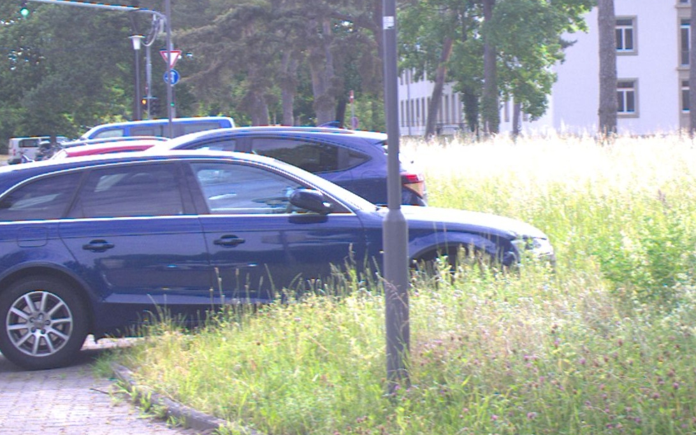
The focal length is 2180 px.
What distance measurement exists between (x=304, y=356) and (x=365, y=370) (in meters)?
0.88

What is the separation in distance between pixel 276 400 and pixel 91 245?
4535 millimetres

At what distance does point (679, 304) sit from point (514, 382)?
3.99 ft

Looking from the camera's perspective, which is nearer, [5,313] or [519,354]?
[519,354]

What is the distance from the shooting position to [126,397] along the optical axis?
1249 centimetres

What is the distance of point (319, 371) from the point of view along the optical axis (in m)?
11.1

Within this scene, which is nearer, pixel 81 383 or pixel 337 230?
pixel 81 383

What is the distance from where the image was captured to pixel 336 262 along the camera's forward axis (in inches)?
585

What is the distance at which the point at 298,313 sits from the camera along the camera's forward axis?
509 inches

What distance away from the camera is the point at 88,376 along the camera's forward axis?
1425 cm

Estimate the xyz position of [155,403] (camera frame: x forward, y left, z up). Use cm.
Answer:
(1208, 106, -102)

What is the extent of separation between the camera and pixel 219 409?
1109cm

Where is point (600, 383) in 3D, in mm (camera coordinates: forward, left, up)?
(9006, -1042, -680)

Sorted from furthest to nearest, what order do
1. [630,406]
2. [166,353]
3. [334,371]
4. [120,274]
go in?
1. [120,274]
2. [166,353]
3. [334,371]
4. [630,406]

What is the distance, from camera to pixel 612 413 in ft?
28.4

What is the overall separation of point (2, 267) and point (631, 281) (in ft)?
18.6

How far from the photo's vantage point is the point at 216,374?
1192 centimetres

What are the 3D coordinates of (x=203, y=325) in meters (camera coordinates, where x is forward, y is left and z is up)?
(14.50, 0.96, -0.71)

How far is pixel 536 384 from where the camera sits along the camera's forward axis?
30.7 feet

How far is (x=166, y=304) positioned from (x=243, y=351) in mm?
2687

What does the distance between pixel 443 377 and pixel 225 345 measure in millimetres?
3212

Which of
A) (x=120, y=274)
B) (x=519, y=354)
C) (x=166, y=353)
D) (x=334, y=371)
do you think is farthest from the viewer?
(x=120, y=274)
